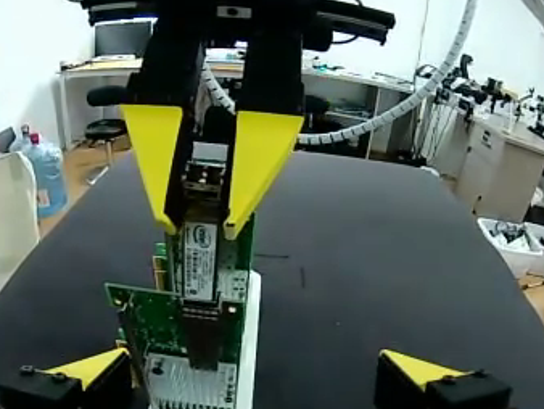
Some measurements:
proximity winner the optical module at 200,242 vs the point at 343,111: optical module at 200,242
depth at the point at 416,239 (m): 0.48
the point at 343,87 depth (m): 2.65
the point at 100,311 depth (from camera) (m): 0.30
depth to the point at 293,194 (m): 0.56
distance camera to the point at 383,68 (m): 2.76
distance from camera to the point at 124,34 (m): 2.69
